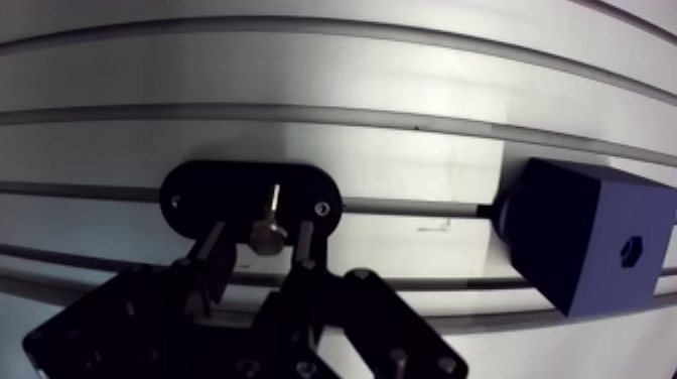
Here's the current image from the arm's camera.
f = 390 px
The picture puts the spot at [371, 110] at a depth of 0.211 meters.
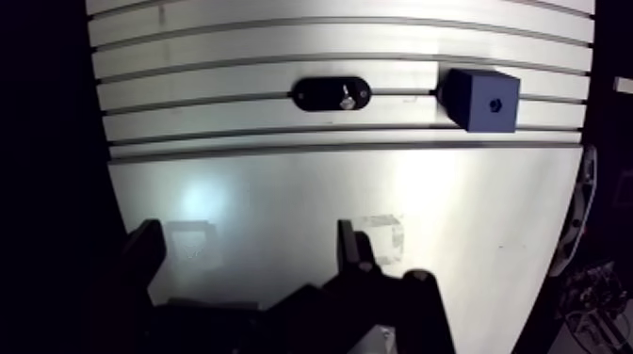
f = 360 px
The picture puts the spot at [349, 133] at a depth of 0.503 meters.
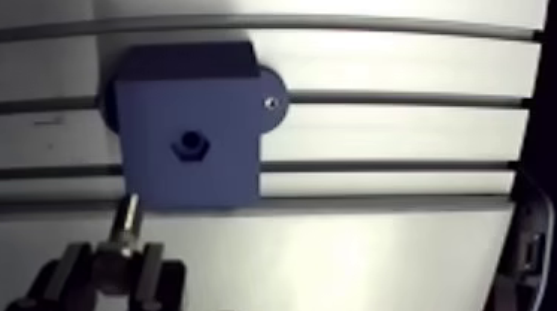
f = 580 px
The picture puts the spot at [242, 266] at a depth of 0.414 meters.
